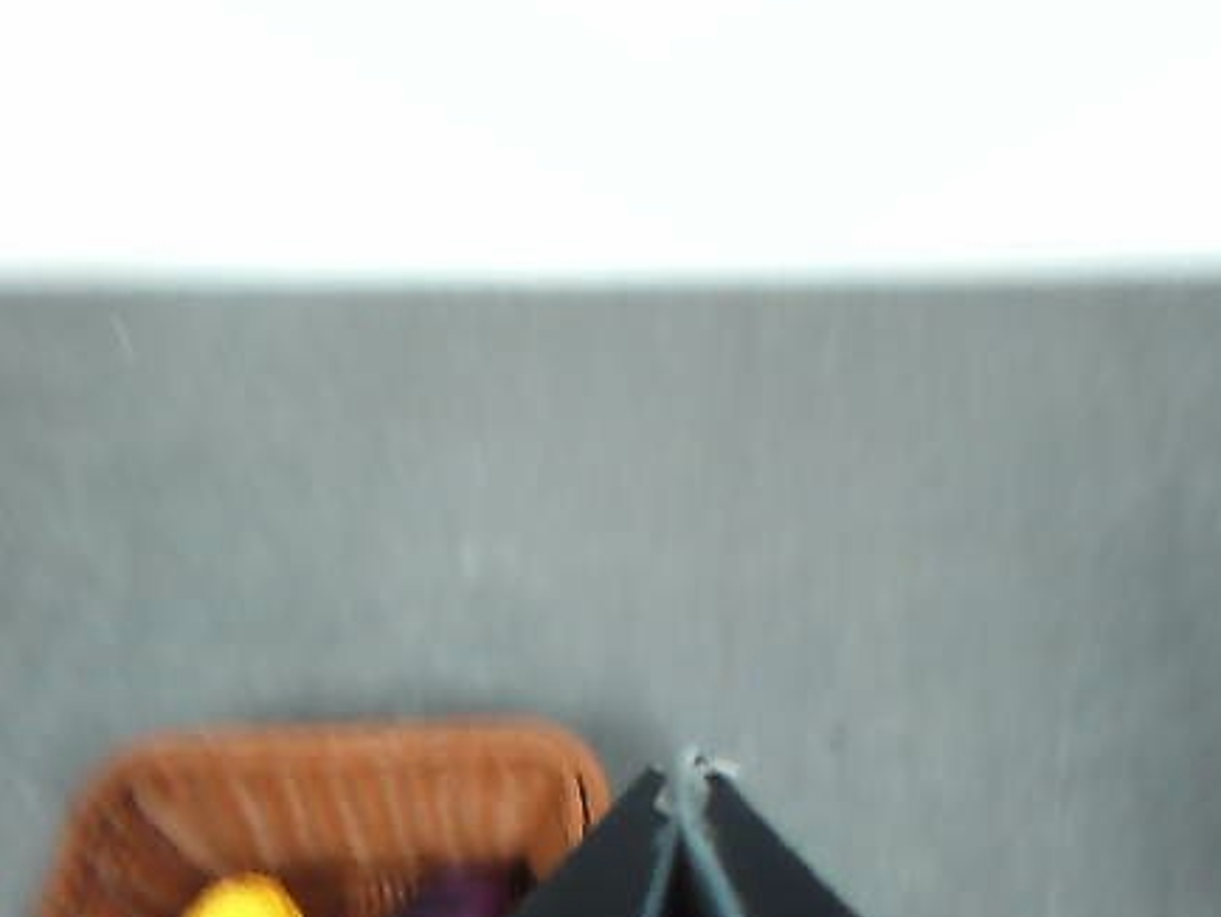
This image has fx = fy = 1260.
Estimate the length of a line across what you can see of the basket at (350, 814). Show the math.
Real size ≈ 19.2 cm
Opposite edges: (41, 906), (601, 770)
Size in the image = sqrt((601 - 41)^2 + (906 - 770)^2) = 576 px
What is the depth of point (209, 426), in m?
0.629
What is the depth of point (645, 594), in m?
0.570
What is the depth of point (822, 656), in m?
0.550
